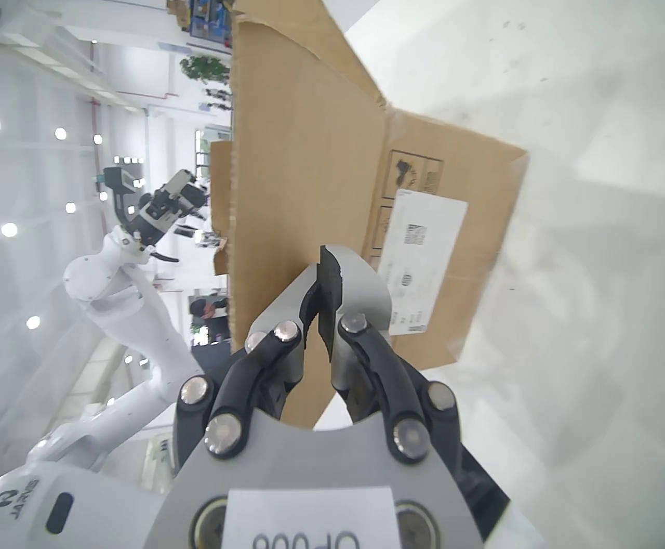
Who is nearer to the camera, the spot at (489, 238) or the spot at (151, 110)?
The spot at (489, 238)
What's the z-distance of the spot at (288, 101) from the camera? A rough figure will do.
Around 97 mm
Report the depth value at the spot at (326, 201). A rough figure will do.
Around 136 mm
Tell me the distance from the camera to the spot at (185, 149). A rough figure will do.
Around 6315 mm
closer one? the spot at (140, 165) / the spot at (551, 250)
The spot at (551, 250)
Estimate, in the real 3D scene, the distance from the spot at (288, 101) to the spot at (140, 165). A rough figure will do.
Around 8200 mm
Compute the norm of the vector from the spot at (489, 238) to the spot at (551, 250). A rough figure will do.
Around 51 mm
